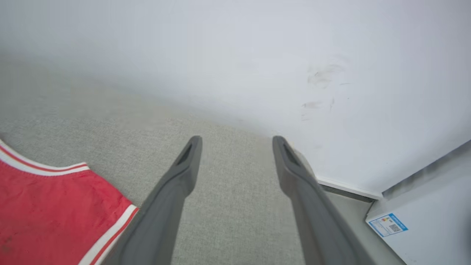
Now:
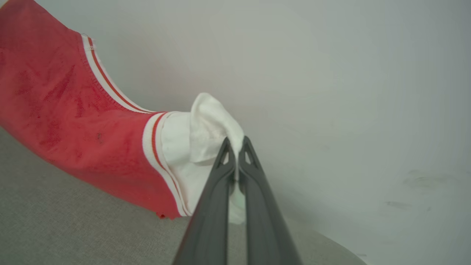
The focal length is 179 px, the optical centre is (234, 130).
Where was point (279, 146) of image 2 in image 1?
[223, 78]
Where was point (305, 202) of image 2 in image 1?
[257, 131]
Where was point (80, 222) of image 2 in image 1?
[51, 120]
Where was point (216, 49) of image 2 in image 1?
out of view
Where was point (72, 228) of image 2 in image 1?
[44, 124]
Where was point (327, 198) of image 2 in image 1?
[272, 122]
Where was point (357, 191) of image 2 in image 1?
[292, 108]
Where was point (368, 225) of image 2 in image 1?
[310, 141]
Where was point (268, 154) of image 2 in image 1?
[216, 88]
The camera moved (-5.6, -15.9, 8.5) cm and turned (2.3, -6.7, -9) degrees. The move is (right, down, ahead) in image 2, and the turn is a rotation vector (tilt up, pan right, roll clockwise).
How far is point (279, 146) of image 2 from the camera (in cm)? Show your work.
Same point in image 1: (223, 78)
Lens distortion: small
Without the rotation = (223, 78) rotated by (-2.3, 6.7, 9) degrees = (252, 86)
Parallax in y = 86 - 146 = -60 px
Pixels from centre = 86 - 130 = -44 px
Depth = (focal length * move down - pixels from centre * move ahead) / parallax = (179 * (-15.9) - (-44) * 8.5) / (-60) = (-2846.1 - (-374)) / (-60) = -2472.1 / (-60) = 41.2 cm
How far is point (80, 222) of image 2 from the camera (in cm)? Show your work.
Same point in image 1: (51, 120)
Lens distortion: too large to triangulate
Depth ~ 21.0 cm
